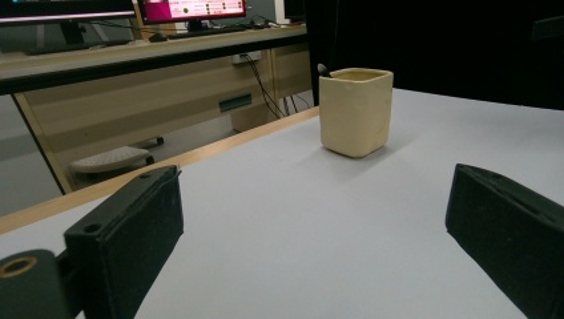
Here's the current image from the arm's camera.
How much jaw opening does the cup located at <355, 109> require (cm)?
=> 10
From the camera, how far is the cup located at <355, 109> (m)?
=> 0.37
